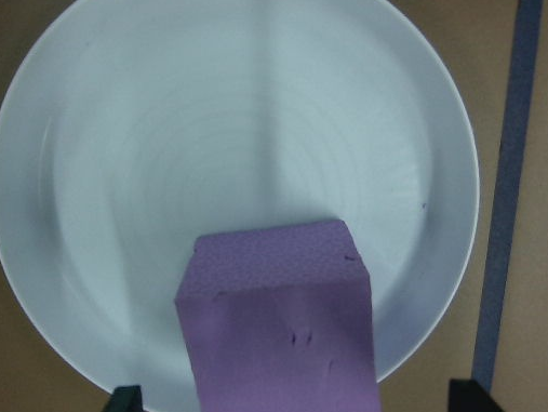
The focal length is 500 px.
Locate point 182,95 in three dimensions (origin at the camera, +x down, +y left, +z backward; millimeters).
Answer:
(-47, 40, -214)

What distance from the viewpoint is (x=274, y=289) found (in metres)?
0.168

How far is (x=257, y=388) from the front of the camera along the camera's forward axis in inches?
6.88

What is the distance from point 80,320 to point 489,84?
0.215m

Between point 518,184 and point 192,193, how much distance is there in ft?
0.494

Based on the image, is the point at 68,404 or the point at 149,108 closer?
the point at 149,108

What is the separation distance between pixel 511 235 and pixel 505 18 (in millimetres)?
98

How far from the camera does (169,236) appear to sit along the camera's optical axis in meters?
0.229

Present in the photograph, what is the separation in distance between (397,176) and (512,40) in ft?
0.250

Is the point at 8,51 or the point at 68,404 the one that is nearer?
the point at 8,51

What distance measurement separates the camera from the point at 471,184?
0.216 metres

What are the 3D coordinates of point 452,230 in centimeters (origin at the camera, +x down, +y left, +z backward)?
(1.1, -7.9, -22.4)

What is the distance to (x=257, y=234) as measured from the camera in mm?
226

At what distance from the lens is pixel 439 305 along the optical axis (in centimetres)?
22.6

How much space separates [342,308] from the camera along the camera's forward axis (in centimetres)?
16.9

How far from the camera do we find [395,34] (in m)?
0.202

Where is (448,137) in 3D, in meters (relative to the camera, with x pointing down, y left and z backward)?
(-0.029, -0.074, -0.215)

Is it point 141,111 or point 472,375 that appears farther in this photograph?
point 472,375

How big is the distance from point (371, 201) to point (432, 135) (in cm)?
3.9

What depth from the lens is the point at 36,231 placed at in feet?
0.723
